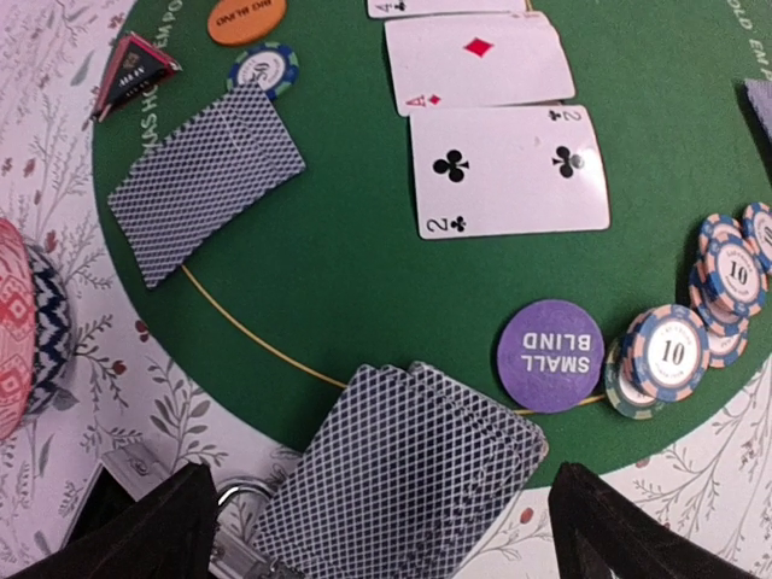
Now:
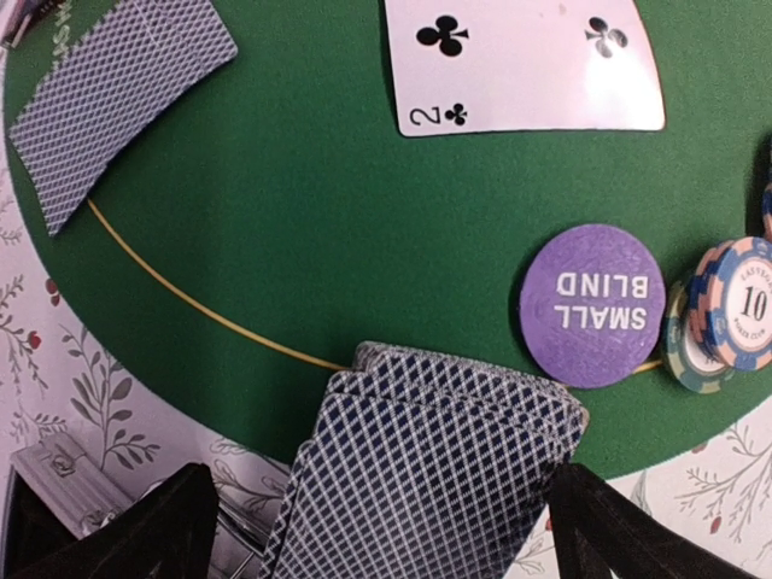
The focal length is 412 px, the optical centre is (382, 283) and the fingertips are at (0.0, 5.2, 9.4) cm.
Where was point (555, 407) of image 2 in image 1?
[510, 423]
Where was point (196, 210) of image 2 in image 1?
[272, 280]
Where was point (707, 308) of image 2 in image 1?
[632, 356]
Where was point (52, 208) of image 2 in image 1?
[150, 266]
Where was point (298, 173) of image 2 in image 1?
[349, 259]
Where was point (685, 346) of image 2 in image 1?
[620, 384]
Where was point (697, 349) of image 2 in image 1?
[630, 386]
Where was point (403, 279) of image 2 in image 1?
[419, 336]
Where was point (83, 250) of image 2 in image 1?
[175, 300]
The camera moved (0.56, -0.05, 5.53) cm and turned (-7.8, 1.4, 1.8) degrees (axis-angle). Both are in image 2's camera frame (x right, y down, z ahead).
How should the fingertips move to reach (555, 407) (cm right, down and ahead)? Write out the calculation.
Same point in image 1: (510, 423)
Lens distortion: too large to triangulate
Depth by eye ≈ 9.5 cm
Right of the camera ≈ 4.4 cm
Down from the camera ≈ 3.1 cm
From the fingertips = (right, down, depth) − fingertips = (4.4, 3.1, 9.5) − (0.0, 5.2, 9.4) = (4.4, -2.1, 0.1) cm
Between the fingers? maybe
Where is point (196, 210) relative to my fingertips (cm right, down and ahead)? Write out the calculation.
Same point in image 1: (272, 280)
Lens distortion: too large to triangulate
Depth by eye ≈ 11.9 cm
Right of the camera ≈ -5.9 cm
Down from the camera ≈ -2.3 cm
From the fingertips = (right, down, depth) − fingertips = (-5.9, -2.3, 11.9) − (0.0, 5.2, 9.4) = (-5.9, -7.5, 2.5) cm
Between the fingers? no
